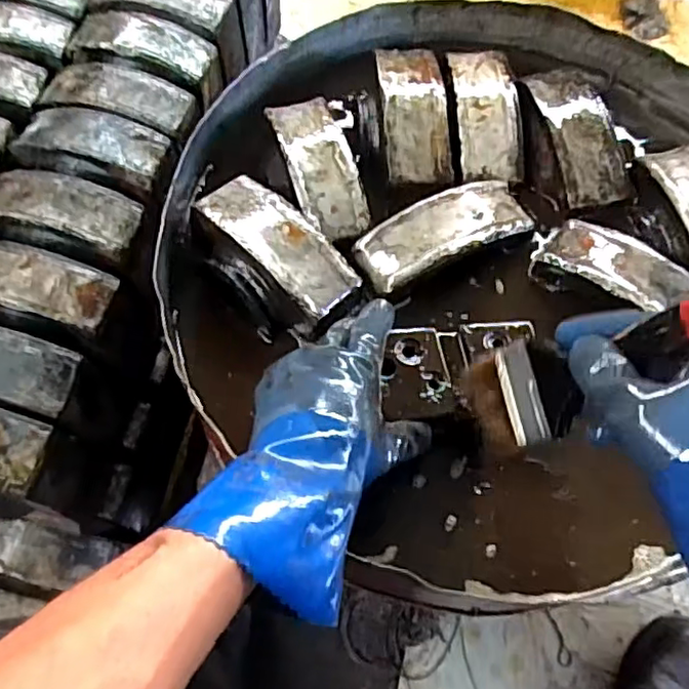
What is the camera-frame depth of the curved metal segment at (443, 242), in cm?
56.8
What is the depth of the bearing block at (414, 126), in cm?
62.1
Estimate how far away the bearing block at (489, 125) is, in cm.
62.4
